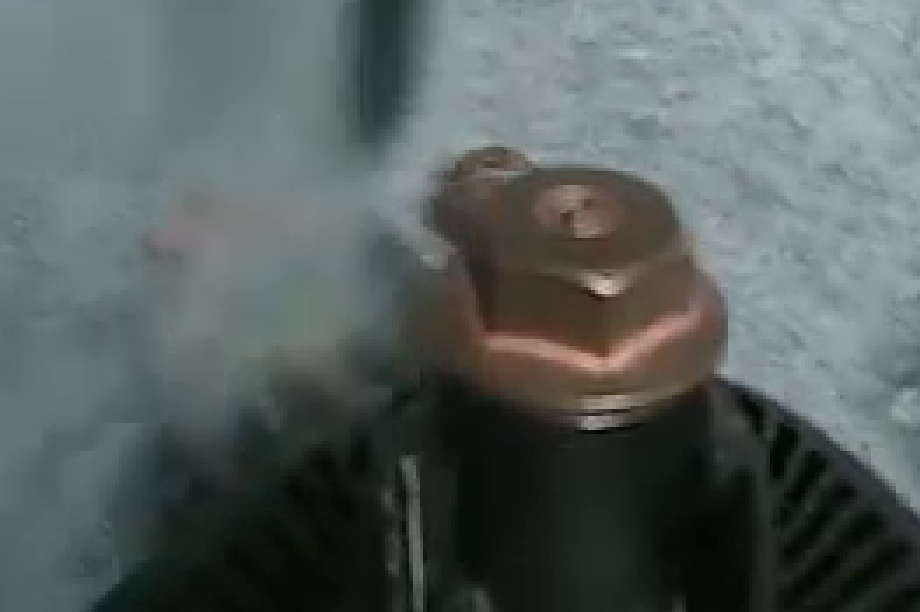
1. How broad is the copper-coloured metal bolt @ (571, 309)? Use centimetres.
About 1.9 centimetres
